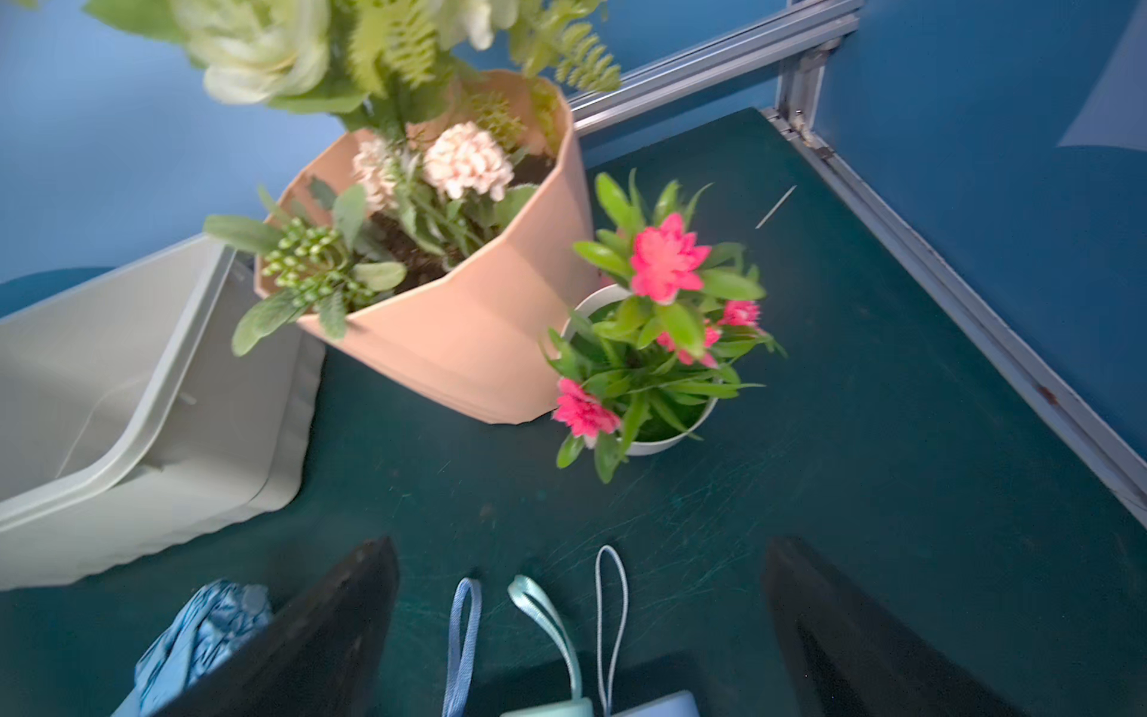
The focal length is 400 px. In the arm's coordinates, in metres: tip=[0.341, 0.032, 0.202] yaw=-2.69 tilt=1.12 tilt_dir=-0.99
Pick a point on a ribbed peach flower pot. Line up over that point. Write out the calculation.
Ribbed peach flower pot: pixel (483, 336)
Going straight down, the gripper lands at: (657, 629)
Offset right in the picture: about -0.067 m
Offset up in the picture: about 0.119 m
Picture right, in the arm's axes = (cos(yaw), sin(yaw)) = (cos(-2.69), sin(-2.69)) = (-0.900, -0.436)
Picture up, in the arm's axes = (-sin(yaw), cos(yaw)) = (0.436, -0.900)
Move = offset right * picture right + offset up * picture up = -0.067 * (-0.900, -0.436) + 0.119 * (0.436, -0.900) = (0.112, -0.078) m
Goal = tip + move = (0.341, 0.032) + (0.112, -0.078) = (0.453, -0.046) m
Distance to move = sqrt(0.112^2 + (-0.078)^2) = 0.136 m
Already lined up (within 0.02 m)? 0.136 >= 0.02, so no
